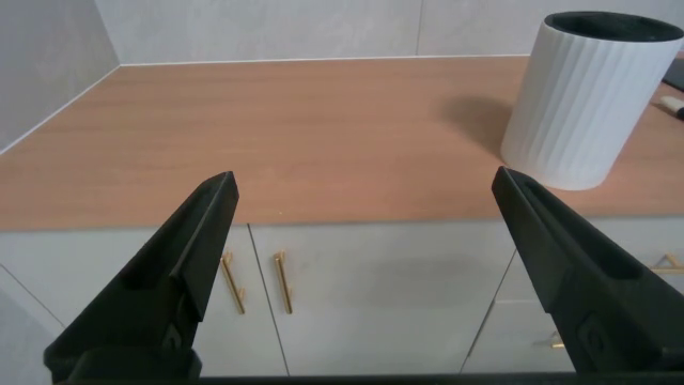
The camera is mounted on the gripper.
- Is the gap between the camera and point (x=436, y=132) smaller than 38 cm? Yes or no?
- no
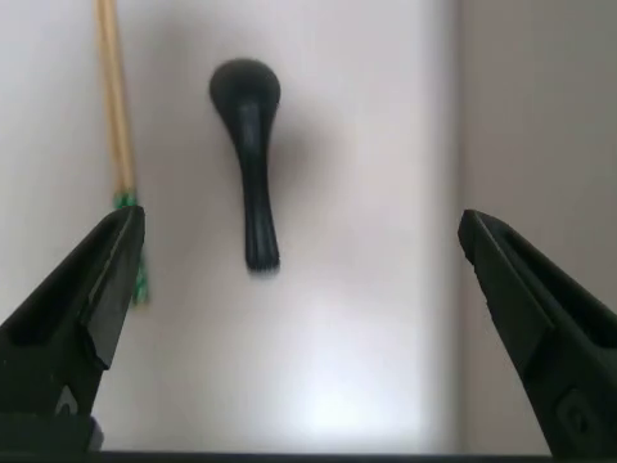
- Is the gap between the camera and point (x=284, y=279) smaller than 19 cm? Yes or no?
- no
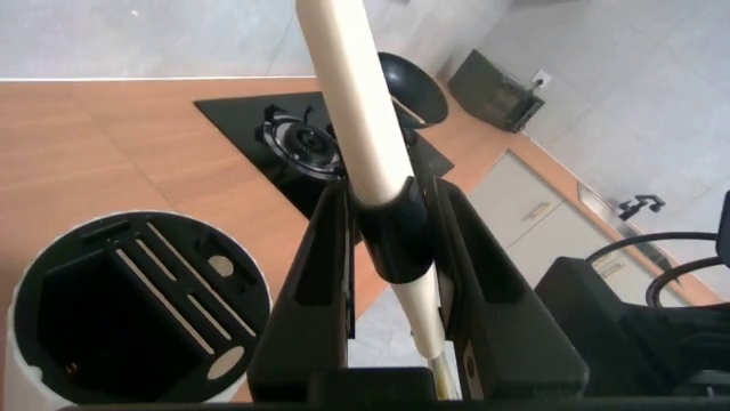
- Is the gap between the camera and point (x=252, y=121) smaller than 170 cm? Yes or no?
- yes
